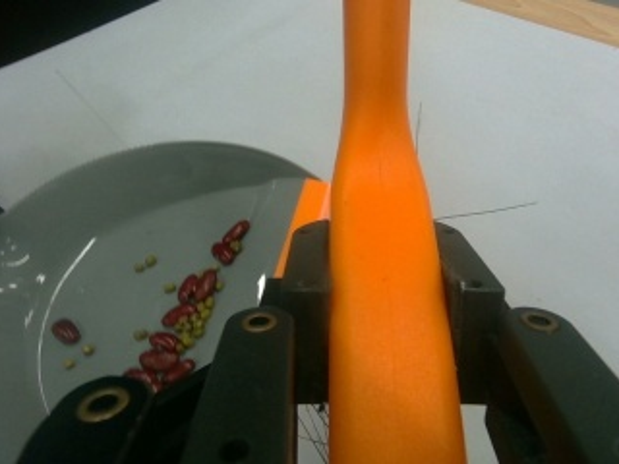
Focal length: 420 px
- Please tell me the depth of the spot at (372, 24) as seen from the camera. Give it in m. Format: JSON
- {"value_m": 0.100}
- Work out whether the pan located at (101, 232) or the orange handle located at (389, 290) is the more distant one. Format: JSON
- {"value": "pan"}
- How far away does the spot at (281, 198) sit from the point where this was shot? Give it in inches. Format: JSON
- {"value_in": 9.6}
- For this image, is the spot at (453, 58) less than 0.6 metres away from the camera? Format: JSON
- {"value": true}
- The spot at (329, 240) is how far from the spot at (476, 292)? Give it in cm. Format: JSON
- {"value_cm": 3.5}
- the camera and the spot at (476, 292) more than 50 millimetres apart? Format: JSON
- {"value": true}
